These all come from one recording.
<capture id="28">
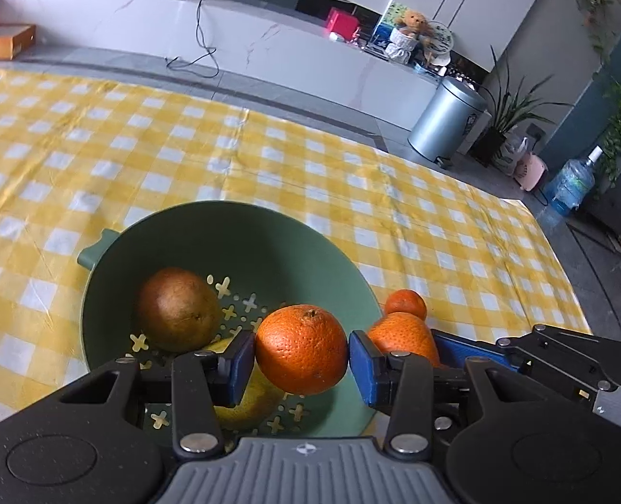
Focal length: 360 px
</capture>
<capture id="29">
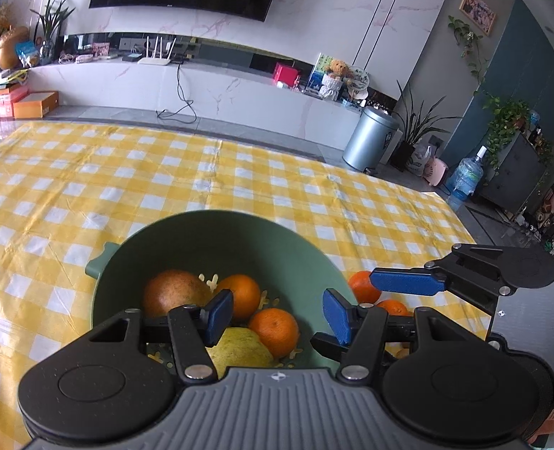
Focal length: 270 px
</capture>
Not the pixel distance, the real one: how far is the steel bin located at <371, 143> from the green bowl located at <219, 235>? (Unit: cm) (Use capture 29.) ~154.6 cm.
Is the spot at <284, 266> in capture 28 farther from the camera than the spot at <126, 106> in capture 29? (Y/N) N.
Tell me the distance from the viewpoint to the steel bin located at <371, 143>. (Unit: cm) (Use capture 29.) ~154.6 cm.
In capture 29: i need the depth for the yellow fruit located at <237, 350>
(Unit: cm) ~16.7 cm.
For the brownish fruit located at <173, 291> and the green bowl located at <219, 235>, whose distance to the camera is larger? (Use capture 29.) The green bowl.
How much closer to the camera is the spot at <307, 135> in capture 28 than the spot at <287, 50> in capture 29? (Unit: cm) 99.6 cm.
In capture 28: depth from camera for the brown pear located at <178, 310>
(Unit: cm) ~21.4 cm.
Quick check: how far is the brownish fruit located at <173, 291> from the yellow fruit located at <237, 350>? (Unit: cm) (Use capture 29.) ~6.3 cm.
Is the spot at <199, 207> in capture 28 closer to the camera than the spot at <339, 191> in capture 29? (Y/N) Y.
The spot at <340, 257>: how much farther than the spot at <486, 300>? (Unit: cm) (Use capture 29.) ~25.5 cm.
